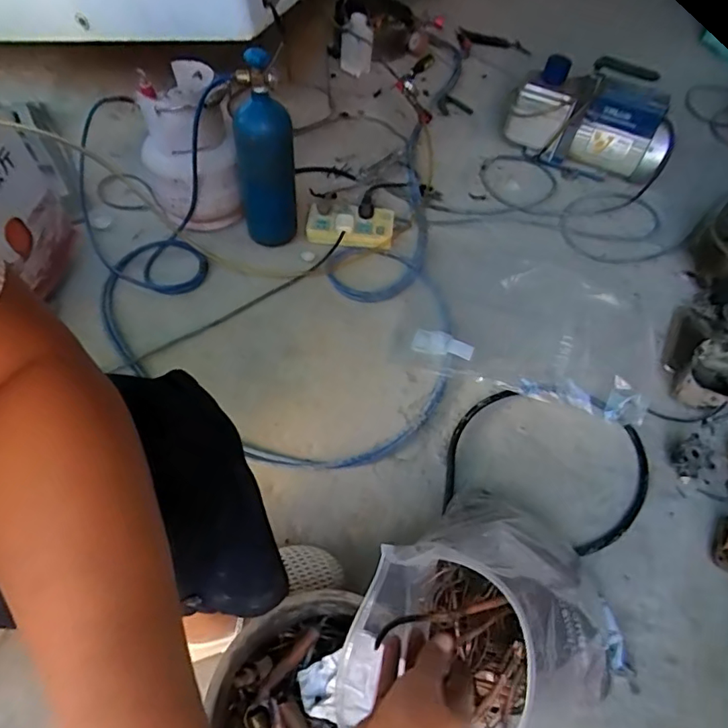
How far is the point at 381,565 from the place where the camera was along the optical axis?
0.44 metres

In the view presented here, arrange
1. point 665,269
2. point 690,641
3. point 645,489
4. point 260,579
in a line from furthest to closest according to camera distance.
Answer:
point 665,269 → point 645,489 → point 690,641 → point 260,579

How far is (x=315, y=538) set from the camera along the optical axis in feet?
2.40

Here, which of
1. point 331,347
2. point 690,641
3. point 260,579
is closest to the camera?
point 260,579

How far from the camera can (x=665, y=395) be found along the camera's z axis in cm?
92.4

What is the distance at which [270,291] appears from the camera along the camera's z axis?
1.02 metres

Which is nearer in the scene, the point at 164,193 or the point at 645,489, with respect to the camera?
the point at 645,489

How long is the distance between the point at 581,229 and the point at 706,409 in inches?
18.87

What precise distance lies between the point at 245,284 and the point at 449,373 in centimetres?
43.7

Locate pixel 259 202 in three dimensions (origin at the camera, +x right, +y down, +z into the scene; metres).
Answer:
(-0.201, -0.310, 0.990)

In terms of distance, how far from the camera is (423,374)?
0.92 meters

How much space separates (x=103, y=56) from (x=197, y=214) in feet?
2.16

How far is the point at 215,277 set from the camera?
1.01 m

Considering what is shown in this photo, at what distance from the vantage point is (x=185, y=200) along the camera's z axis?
1014mm

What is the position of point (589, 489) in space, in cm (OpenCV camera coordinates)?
(35.5, 19.7, 81.1)

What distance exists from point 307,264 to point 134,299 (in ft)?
1.10

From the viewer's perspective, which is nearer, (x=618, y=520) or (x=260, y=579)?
(x=260, y=579)

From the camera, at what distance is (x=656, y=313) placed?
1013 mm

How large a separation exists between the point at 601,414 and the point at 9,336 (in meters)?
0.85

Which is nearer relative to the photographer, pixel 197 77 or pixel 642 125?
pixel 197 77

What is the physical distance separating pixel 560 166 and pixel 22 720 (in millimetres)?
1428

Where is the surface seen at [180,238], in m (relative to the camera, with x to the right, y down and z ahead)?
(-0.372, -0.254, 1.044)

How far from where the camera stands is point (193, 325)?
0.95m
